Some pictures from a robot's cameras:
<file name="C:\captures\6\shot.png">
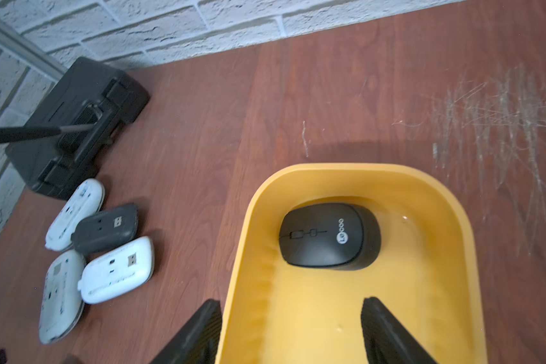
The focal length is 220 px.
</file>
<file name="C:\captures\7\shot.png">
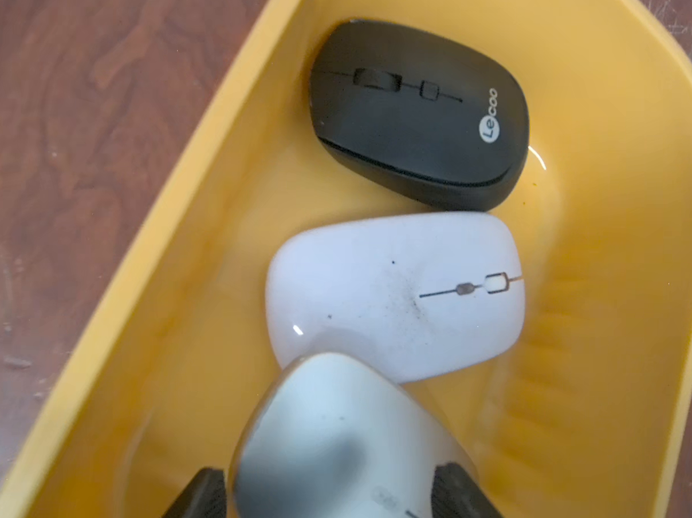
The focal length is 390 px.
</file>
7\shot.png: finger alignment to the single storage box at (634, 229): right: 125 mm and up: 31 mm
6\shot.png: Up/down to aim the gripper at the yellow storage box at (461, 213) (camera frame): up
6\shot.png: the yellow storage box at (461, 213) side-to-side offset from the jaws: right: 109 mm
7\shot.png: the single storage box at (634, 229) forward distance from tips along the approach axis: 88 mm
